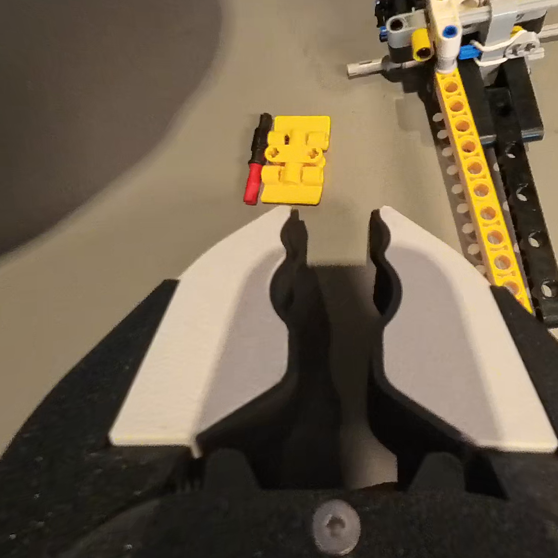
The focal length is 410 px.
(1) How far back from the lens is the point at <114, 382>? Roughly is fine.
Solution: About 8 centimeters.
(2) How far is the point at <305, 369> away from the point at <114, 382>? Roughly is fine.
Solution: About 8 centimeters.
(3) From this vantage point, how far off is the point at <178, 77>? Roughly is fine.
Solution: About 20 centimeters.
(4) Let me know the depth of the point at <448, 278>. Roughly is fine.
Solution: About 9 centimeters.
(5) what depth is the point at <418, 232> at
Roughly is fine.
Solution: About 11 centimeters.
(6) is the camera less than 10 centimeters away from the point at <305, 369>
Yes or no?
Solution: No.
